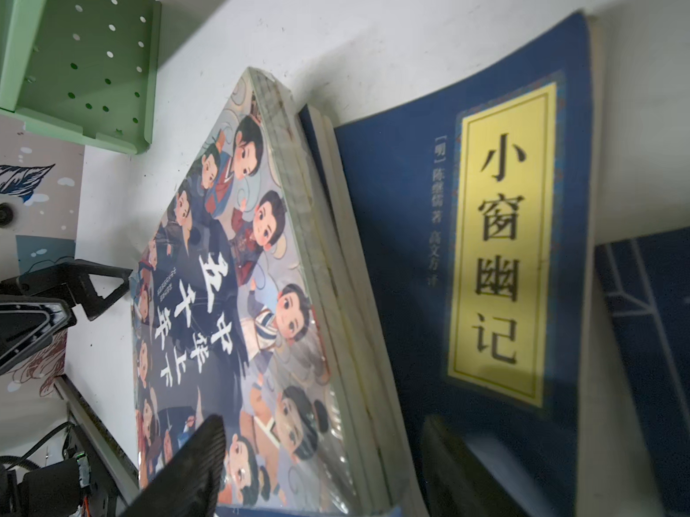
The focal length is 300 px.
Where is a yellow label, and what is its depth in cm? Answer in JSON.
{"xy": [505, 191], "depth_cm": 10.1}
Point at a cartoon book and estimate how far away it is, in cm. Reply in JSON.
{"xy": [252, 347], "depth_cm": 12.8}
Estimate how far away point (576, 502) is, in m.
0.083
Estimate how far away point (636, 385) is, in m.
0.086
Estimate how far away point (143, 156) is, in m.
0.373
